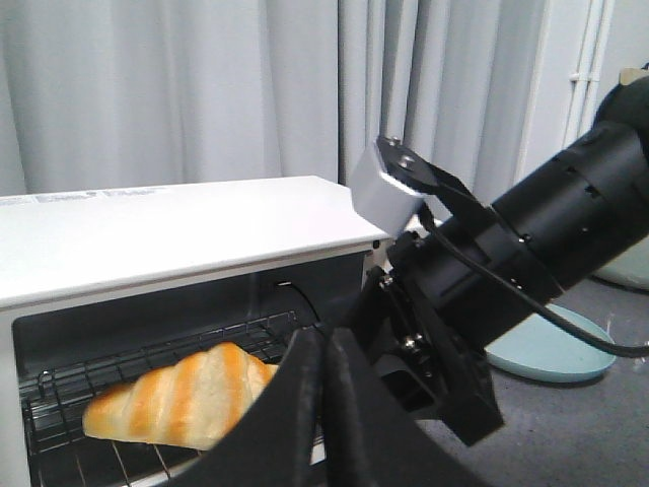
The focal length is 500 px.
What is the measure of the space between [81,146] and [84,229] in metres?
0.263

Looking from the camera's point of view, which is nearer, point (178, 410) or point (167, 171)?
point (178, 410)

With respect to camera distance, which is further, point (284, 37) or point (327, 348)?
point (284, 37)

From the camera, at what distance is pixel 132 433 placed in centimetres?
34.0

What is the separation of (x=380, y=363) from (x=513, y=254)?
8.6 cm

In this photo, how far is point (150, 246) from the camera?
330 mm

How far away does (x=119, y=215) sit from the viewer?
0.392 m

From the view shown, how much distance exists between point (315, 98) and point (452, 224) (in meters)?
0.533

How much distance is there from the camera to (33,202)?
422mm

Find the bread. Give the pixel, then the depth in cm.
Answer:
[183, 397], 33.0 cm

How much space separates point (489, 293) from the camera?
0.780 feet

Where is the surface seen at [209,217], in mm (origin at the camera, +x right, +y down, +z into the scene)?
(-92, -5, 399)

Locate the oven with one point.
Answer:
(183, 229)

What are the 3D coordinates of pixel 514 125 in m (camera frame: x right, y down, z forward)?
(0.372, -0.193, 0.988)

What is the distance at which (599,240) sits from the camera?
22.4cm

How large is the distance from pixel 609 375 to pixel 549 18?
2.226 ft

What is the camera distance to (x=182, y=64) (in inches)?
24.55

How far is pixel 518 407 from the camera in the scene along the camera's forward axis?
0.510 metres

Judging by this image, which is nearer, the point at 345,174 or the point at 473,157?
the point at 345,174
